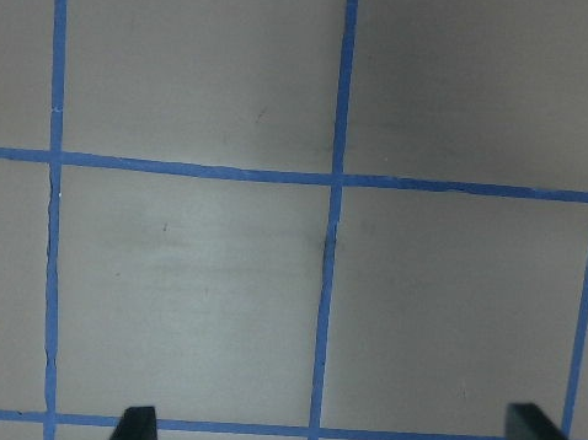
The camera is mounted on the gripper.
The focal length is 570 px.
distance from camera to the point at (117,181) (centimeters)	48.8
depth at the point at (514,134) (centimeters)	50.2
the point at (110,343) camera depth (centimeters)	51.1
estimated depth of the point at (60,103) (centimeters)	47.5
